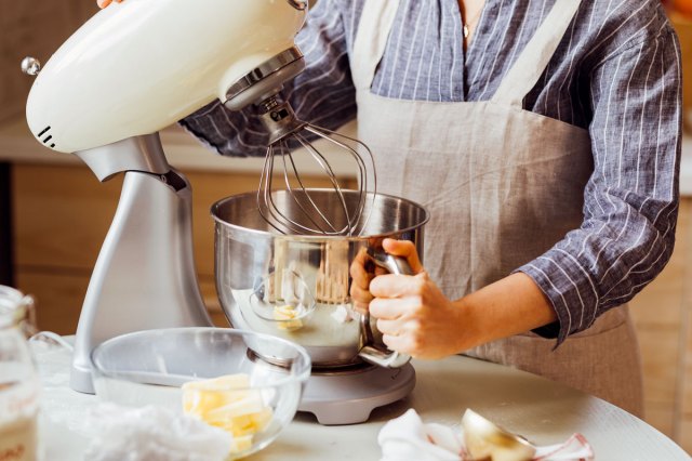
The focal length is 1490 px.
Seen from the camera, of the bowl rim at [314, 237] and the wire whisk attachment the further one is the wire whisk attachment.
